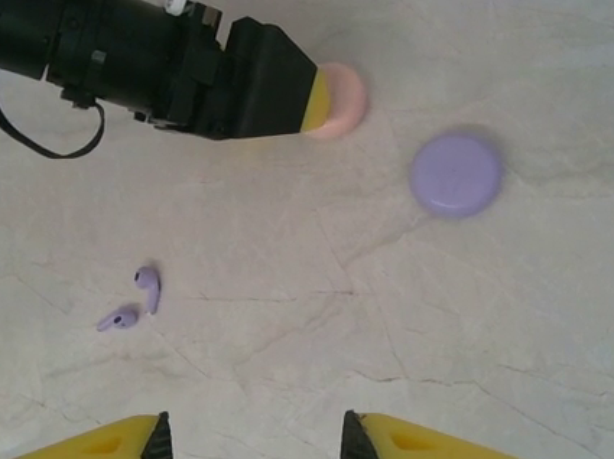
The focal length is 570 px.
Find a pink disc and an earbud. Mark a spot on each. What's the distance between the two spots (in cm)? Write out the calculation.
Pink disc: pixel (347, 90), depth: about 34.7 cm
Earbud: pixel (148, 277), depth: about 38.4 cm
Gap across the image: about 17.4 cm
Depth gap = 38.4 - 34.7 = 3.7 cm
Total distance = sqrt(gap across the image^2 + depth gap^2) = sqrt(17.4^2 + 3.7^2) = 17.8 cm
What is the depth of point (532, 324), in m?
0.30
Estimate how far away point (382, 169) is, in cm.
34.9
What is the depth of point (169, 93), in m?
0.27
